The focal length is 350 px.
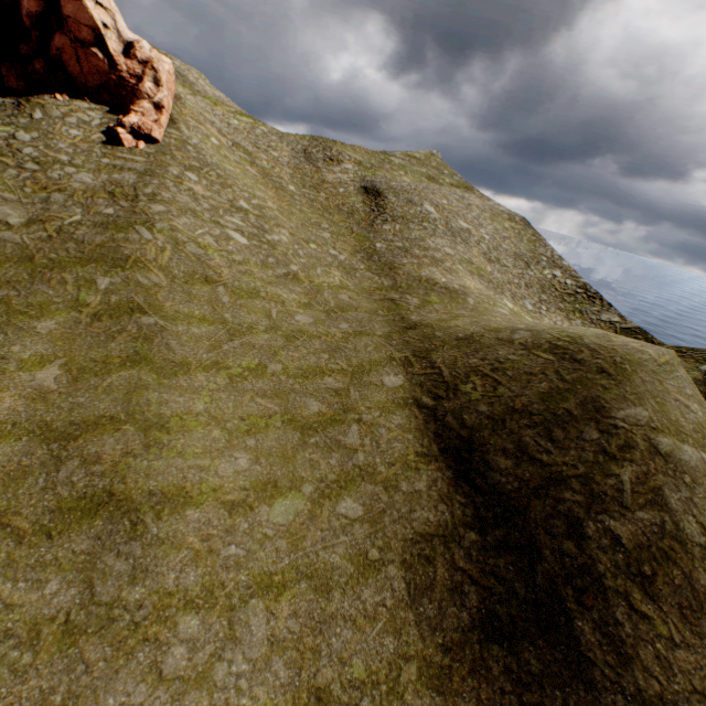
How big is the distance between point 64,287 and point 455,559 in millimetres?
20878

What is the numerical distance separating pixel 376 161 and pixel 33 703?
2342 inches

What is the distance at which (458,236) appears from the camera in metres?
38.6

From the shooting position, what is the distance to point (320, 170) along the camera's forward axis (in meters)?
43.5

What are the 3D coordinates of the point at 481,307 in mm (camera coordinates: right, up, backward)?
(9579, 3412, -26312)

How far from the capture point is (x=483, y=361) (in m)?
18.3

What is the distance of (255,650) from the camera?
1058 centimetres

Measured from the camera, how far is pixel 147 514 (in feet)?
38.6

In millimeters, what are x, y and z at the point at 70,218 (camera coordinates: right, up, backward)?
(-15881, 7523, -19812)

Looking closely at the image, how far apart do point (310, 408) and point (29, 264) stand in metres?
15.6

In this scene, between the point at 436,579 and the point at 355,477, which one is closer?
the point at 436,579

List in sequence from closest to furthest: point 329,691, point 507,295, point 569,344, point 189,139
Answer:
point 329,691 < point 569,344 < point 189,139 < point 507,295

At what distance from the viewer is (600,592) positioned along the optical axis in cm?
1148

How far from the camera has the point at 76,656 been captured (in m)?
9.45

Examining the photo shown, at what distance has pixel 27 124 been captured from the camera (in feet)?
78.2

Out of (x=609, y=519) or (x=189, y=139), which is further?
(x=189, y=139)

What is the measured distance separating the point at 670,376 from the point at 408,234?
24.6m

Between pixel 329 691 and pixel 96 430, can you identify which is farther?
pixel 96 430

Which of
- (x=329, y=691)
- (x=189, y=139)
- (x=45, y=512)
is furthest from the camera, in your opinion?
(x=189, y=139)

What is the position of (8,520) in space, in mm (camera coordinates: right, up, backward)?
(-10612, -5145, -10867)

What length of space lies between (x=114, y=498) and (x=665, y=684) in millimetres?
18022

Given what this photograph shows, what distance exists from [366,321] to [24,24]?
33.5m

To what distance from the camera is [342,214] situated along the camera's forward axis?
36.4m
